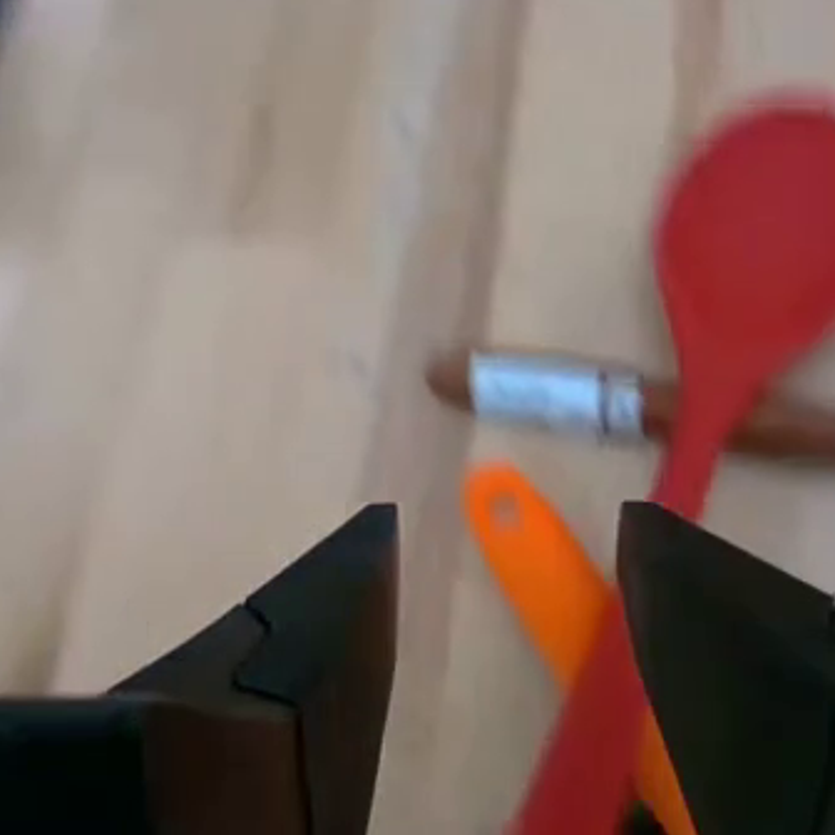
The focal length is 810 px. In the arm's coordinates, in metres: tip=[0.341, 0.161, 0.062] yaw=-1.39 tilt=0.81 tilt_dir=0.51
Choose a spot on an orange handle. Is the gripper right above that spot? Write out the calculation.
Orange handle: pixel (550, 577)
Where the gripper would land: (570, 595)
Error right in the image: about -0.003 m
Error up in the image: about 0.004 m
Image right, in the arm's axes = (cos(yaw), sin(yaw)) = (cos(-1.39), sin(-1.39)) = (0.180, -0.984)
Image up, in the arm's axes = (-sin(yaw), cos(yaw)) = (0.984, 0.180)
Move = error right * image right + error up * image up = -0.003 * (0.180, -0.984) + 0.004 * (0.984, 0.180) = (0.003, 0.004) m
New position = tip + move = (0.341, 0.161) + (0.003, 0.004) = (0.344, 0.165) m
Length of the move = sqrt(0.003^2 + 0.004^2) = 0.005 m
Lined up (within 0.02 m)? 0.005 < 0.02, so yes
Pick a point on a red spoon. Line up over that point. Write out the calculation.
Red spoon: pixel (781, 202)
Where the gripper would land: (570, 595)
Error right in the image: about 0.049 m
Error up in the image: about 0.073 m
Image right, in the arm's axes = (cos(yaw), sin(yaw)) = (cos(-1.39), sin(-1.39)) = (0.180, -0.984)
Image up, in the arm's axes = (-sin(yaw), cos(yaw)) = (0.984, 0.180)
Move = error right * image right + error up * image up = 0.049 * (0.180, -0.984) + 0.073 * (0.984, 0.180) = (0.081, -0.035) m
New position = tip + move = (0.341, 0.161) + (0.081, -0.035) = (0.422, 0.126) m
Length of the move = sqrt(0.081^2 + (-0.035)^2) = 0.088 m
Lined up already (within 0.02 m)? 0.088 >= 0.02, so no
